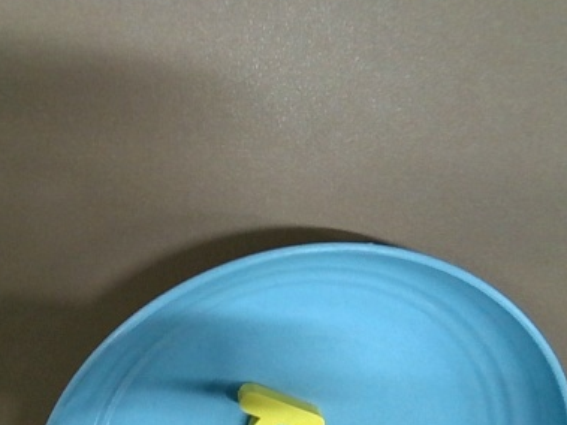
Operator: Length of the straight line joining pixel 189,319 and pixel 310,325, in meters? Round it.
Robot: about 0.04 meters
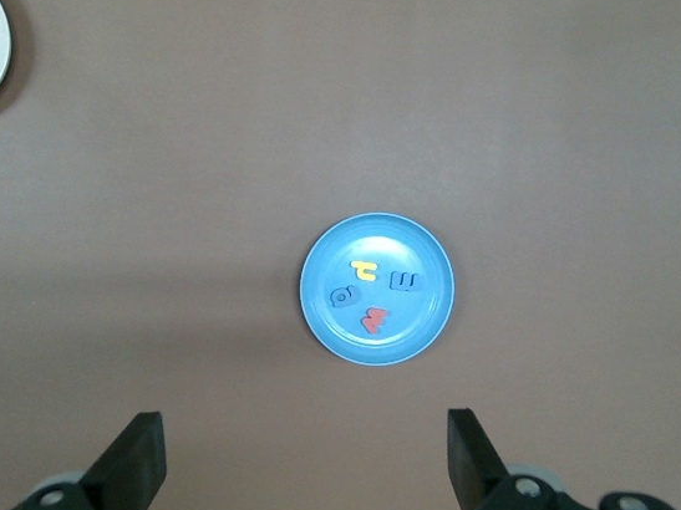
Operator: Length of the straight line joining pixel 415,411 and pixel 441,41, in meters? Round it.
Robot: about 0.49 meters
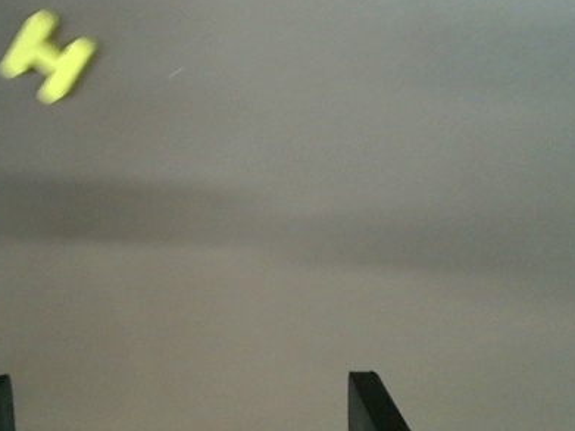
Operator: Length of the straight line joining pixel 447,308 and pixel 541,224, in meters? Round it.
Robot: about 0.07 meters
